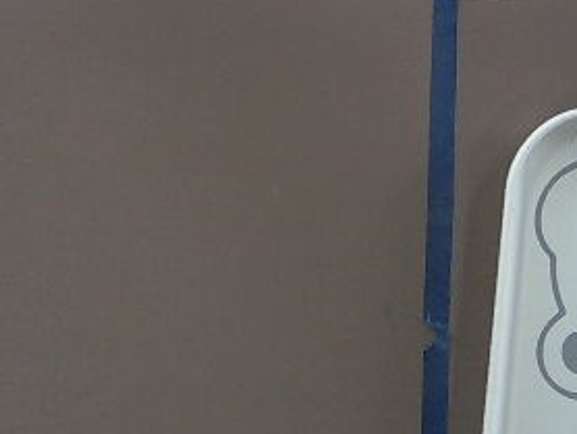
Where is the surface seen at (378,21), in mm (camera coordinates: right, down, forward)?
(34, -74, 360)

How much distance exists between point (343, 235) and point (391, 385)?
0.06 meters

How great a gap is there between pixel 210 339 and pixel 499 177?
0.12m

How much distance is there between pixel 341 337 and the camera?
36.6cm

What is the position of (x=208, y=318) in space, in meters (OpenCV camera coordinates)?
(-0.029, 0.037, 0.365)

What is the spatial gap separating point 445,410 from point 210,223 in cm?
11.2

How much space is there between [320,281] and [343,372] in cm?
3.5

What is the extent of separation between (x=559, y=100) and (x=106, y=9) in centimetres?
17.4

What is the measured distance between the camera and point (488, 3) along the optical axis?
1.181ft

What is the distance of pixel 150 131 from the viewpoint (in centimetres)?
36.1

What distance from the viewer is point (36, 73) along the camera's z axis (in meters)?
0.36

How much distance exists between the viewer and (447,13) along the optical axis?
360 millimetres

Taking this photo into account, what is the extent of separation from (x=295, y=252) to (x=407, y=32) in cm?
9.3

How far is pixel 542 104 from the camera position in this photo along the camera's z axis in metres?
0.36

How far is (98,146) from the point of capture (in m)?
0.36

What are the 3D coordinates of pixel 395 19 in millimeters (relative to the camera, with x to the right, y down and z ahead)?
(40, -75, 360)

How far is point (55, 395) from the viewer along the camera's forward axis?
0.36 m

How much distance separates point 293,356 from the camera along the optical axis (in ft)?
1.20
